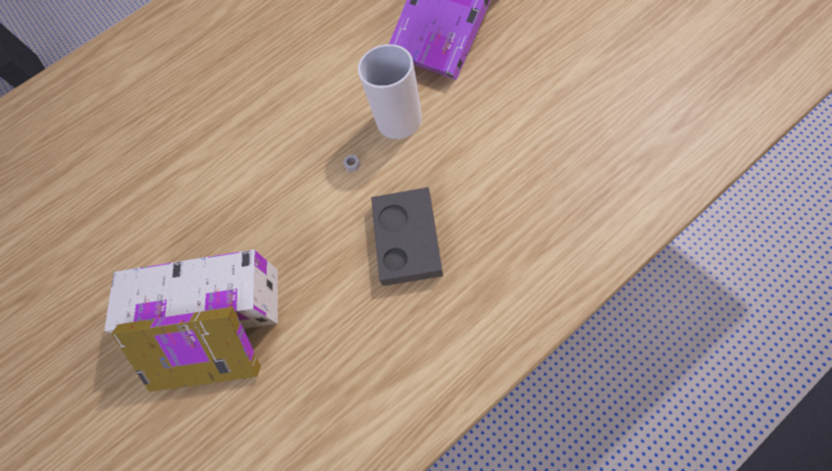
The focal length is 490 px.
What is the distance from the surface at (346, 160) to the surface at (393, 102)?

86 millimetres

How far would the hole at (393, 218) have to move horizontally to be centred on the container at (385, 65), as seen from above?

132 millimetres

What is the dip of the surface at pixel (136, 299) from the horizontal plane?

0°

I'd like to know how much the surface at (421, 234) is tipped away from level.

0°

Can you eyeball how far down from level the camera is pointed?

65°

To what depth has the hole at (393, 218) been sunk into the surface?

4 millimetres

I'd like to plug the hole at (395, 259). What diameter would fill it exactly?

24 millimetres

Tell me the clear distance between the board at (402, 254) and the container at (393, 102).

76 millimetres

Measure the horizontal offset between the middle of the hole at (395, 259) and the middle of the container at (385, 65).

176 millimetres

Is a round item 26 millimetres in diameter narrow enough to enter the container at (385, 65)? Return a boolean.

true

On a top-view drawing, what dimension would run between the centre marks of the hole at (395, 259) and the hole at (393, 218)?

44 millimetres

